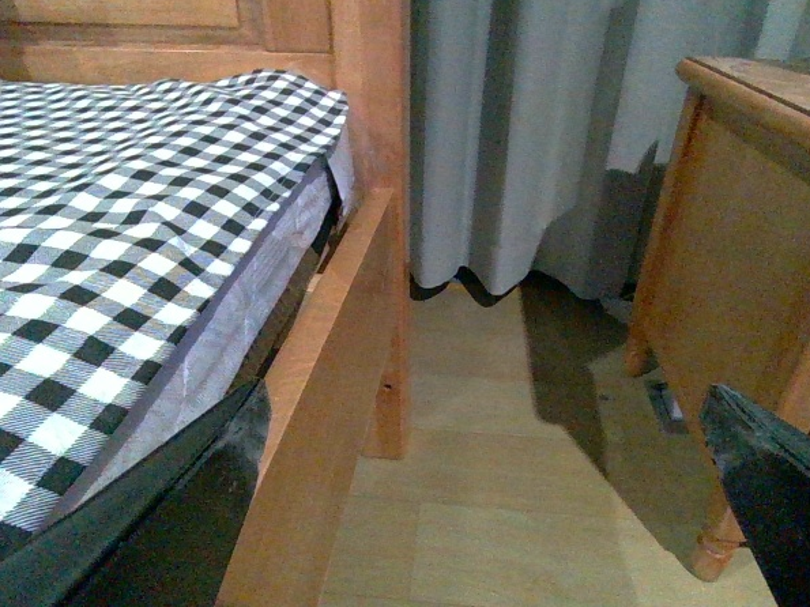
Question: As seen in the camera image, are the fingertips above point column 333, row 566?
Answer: yes

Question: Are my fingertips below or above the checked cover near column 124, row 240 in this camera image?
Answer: below

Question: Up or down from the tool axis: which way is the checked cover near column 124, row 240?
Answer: down

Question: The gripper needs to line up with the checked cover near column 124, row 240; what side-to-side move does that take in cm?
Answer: left by 14.2 centimeters

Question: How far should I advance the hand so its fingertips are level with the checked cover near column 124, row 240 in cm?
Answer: 13.4 centimeters

